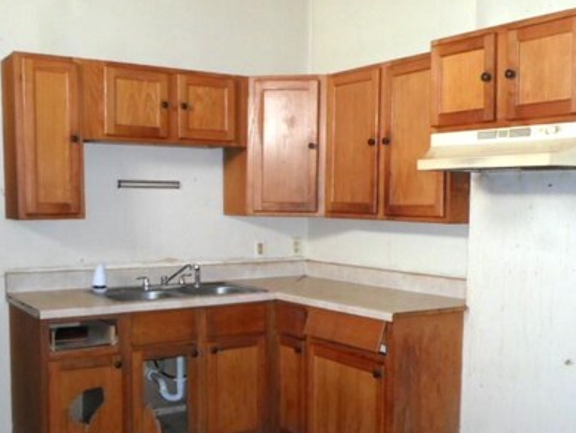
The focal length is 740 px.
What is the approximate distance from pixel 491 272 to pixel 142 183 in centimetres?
204

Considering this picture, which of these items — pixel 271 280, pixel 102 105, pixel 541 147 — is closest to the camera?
pixel 541 147

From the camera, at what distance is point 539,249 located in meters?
3.01

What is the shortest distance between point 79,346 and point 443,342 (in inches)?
66.4

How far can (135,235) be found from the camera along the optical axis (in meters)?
4.23

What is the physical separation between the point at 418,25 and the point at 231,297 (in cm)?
175

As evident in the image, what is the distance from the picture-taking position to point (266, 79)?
423 centimetres

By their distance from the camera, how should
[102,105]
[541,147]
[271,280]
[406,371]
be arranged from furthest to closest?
1. [271,280]
2. [102,105]
3. [406,371]
4. [541,147]

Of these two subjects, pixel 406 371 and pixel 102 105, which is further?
pixel 102 105

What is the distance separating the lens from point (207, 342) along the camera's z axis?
3.77 m

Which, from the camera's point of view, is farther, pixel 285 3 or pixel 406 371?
pixel 285 3

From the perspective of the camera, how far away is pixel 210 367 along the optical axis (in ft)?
12.4

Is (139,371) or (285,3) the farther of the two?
(285,3)

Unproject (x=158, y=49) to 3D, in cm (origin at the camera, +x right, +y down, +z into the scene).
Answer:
(-73, -94, 429)

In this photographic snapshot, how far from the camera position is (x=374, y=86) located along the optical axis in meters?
3.77

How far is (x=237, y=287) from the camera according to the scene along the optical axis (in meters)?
4.30

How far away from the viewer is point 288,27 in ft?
15.6

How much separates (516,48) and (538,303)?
1.04 m

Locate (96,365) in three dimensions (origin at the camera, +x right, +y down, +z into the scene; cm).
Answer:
(-90, 70, 347)

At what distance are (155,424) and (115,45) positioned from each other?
6.73 ft

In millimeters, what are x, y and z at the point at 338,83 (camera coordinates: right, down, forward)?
(276, -712, 4029)

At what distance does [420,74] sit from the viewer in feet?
11.5

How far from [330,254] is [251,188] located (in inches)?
28.0
